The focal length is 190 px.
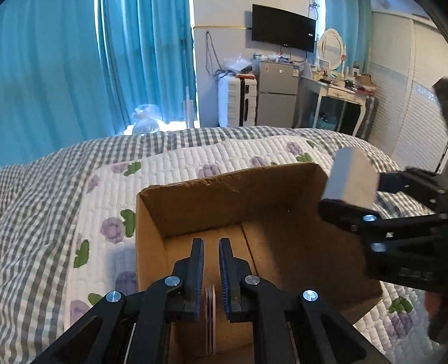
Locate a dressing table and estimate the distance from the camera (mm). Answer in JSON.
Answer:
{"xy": [334, 89], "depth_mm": 1436}

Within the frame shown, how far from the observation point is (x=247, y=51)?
1.551 meters

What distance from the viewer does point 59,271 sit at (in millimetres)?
158

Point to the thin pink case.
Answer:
[210,318]

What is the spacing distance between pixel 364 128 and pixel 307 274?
2.366 m

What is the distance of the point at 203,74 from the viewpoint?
166.8cm

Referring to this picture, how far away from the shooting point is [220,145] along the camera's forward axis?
38.7 centimetres

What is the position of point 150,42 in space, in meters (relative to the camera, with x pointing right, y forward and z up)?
(-0.679, 1.397, 1.403)

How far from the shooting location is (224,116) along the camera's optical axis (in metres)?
1.685

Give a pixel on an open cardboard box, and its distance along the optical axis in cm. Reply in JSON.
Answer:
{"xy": [232, 201], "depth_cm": 22.2}

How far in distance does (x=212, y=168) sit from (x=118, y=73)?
1.882 metres

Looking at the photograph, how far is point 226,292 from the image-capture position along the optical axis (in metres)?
0.069

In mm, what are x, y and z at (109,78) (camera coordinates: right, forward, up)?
(-1100, 1434, 1053)

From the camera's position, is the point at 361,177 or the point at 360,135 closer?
the point at 361,177

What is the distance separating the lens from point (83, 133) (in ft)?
3.558

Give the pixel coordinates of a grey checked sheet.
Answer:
(16,225)

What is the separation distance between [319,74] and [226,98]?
3.401ft

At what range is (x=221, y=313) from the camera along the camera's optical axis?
6.96 inches

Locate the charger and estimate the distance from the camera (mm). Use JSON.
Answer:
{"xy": [350, 179], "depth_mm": 114}

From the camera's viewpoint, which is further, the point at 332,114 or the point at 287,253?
the point at 332,114

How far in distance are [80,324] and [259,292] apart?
2.74 inches

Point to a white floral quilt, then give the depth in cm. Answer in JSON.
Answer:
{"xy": [185, 160], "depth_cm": 35.4}

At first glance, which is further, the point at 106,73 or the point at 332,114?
the point at 332,114
